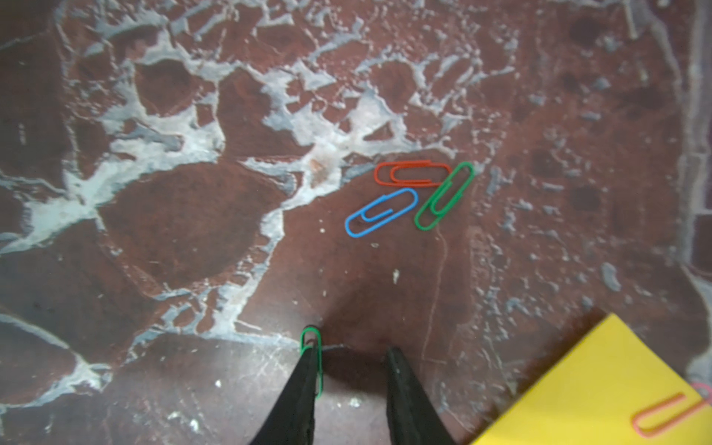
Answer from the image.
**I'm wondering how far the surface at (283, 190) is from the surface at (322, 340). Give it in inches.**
2.3

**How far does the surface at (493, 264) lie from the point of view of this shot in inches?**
3.6

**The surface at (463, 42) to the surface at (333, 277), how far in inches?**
3.6

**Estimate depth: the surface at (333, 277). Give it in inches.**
3.8

